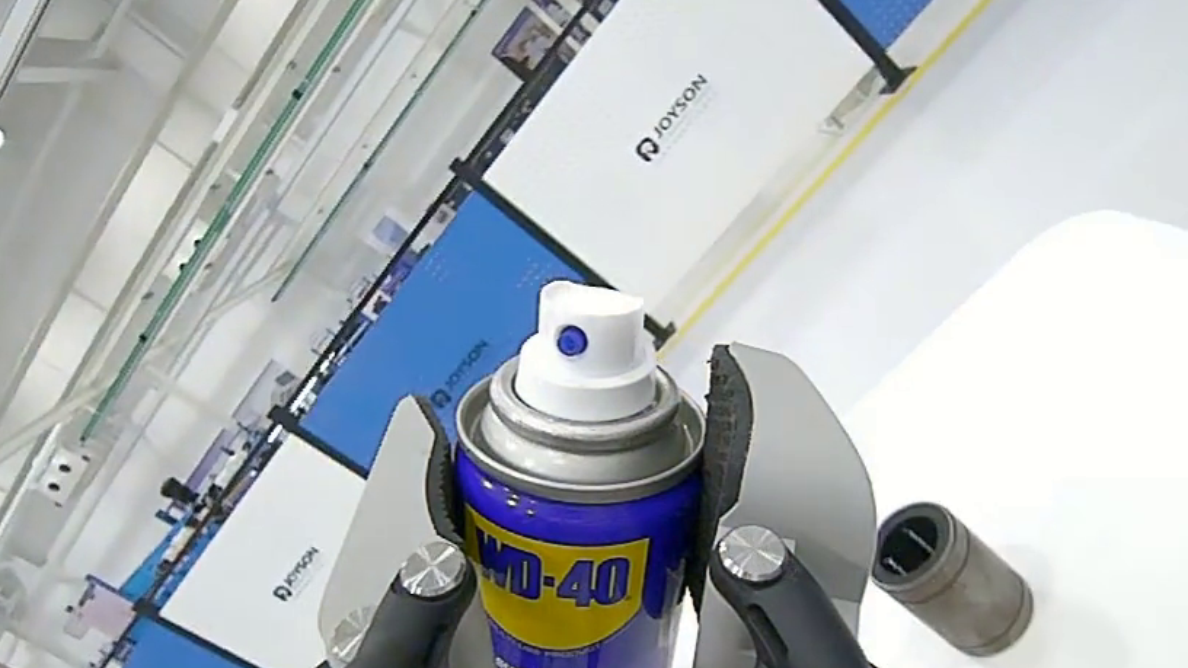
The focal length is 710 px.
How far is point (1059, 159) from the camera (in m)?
1.682
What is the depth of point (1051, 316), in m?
0.469
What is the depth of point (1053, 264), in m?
0.496
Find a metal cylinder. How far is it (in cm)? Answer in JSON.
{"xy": [955, 579], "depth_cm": 32.5}
